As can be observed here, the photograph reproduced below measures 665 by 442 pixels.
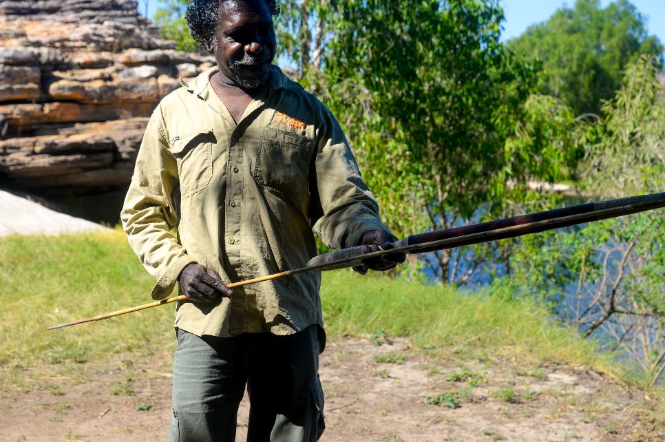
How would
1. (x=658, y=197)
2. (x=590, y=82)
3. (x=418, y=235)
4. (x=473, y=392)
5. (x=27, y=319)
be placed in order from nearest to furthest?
(x=658, y=197)
(x=418, y=235)
(x=473, y=392)
(x=27, y=319)
(x=590, y=82)

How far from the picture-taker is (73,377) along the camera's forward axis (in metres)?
5.53

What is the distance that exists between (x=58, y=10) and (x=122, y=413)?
19860mm

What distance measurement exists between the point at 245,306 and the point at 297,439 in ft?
1.44

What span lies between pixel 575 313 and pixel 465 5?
474cm

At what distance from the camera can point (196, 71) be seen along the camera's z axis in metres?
17.6

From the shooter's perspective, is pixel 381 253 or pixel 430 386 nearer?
pixel 381 253

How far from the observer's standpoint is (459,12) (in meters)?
11.7

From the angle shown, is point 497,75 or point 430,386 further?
point 497,75

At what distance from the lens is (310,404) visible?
2.53m

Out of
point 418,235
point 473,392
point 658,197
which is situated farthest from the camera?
point 473,392

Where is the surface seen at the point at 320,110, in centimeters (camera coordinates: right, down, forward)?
(-4, -36, 263)

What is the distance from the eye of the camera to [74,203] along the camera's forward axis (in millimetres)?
17264

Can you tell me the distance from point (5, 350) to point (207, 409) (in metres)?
4.09

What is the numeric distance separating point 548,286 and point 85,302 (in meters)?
5.86

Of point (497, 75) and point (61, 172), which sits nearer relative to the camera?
point (497, 75)

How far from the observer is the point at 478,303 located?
6832 millimetres

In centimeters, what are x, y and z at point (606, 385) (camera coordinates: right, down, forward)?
(173, 104, 516)

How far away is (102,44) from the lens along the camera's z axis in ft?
60.1

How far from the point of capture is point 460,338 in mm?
6020

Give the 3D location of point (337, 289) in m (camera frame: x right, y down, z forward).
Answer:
(0.05, 0.60, 7.15)

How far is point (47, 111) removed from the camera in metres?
16.7

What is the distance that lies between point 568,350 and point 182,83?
391 cm
